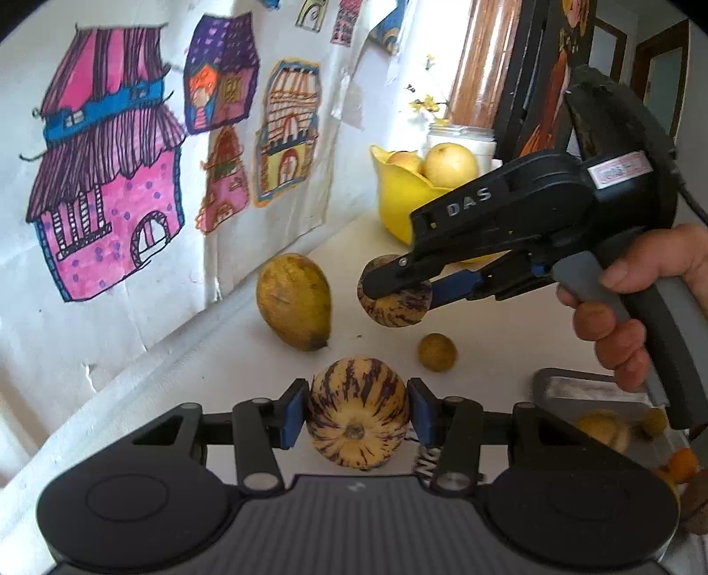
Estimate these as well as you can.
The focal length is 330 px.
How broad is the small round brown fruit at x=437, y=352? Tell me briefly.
Something like 3.0cm.
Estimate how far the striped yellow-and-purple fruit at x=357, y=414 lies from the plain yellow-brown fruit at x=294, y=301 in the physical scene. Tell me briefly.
10.4cm or so.
